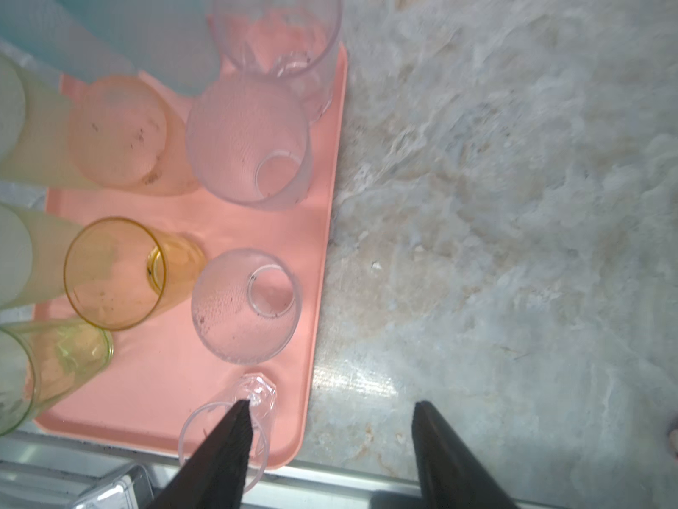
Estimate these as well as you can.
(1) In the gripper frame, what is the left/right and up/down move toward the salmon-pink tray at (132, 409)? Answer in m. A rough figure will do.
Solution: left: 0.19 / down: 0.16
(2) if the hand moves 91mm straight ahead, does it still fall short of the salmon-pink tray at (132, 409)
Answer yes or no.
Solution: Yes.
